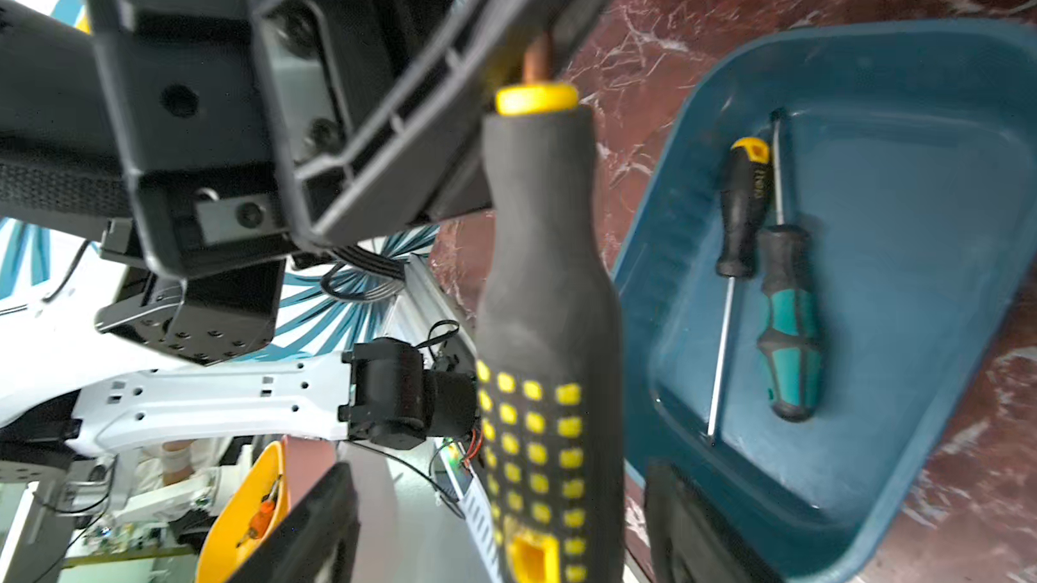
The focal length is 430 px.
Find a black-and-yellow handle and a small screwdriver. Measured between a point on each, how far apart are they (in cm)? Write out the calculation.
Black-and-yellow handle: pixel (547, 316), depth ≈ 6.6 cm
Small screwdriver: pixel (790, 348), depth ≈ 22.6 cm
Difference in the image plane ≈ 15.3 cm
Depth difference = 22.6 − 6.6 = 16.0 cm
Straight-line distance = √(difference in the image plane² + depth difference²) = √(15.3² + 16.0²) = 22.1 cm
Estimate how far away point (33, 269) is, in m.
0.52
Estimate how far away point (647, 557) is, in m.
0.29
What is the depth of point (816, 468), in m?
0.23
